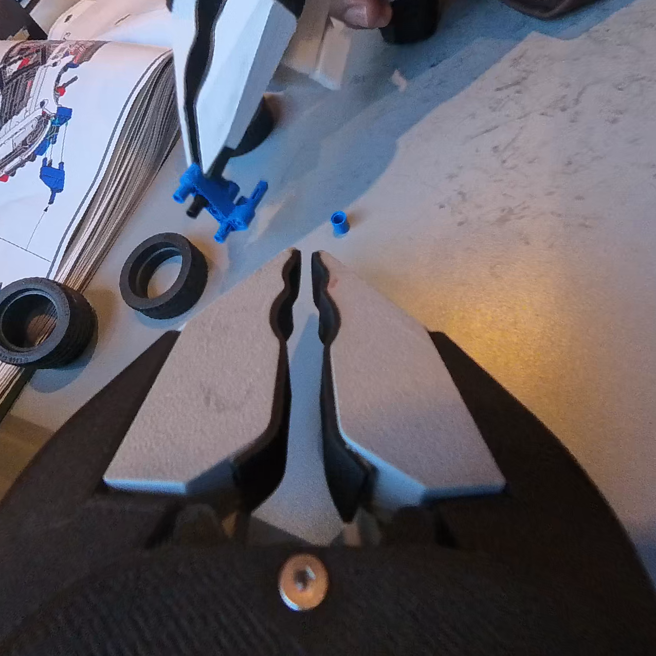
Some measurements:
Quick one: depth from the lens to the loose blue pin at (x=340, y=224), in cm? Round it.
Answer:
I'd say 18 cm.
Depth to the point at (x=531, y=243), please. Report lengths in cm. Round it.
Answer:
Depth: 16 cm.
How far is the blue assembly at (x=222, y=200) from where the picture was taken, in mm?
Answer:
I'd estimate 167 mm.
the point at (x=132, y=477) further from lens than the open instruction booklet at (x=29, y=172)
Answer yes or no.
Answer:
no
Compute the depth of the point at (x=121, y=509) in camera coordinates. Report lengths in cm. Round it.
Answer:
6 cm.
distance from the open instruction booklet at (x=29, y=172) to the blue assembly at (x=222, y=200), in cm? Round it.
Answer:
~15 cm
